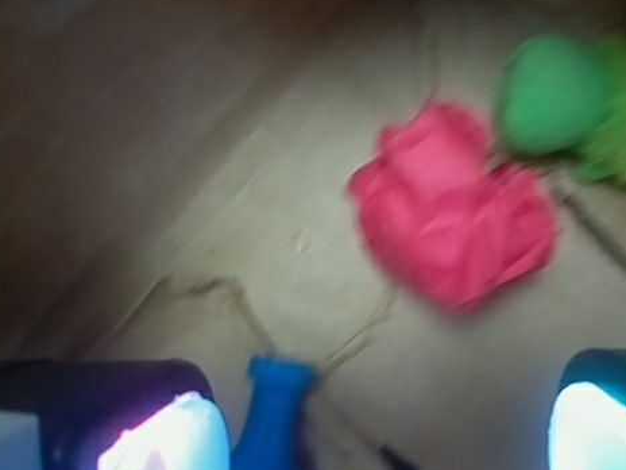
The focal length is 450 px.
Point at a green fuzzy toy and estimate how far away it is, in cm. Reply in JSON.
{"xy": [555, 92], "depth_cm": 12.5}
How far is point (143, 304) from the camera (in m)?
0.139
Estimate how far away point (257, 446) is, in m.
0.115
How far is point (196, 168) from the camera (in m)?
0.145
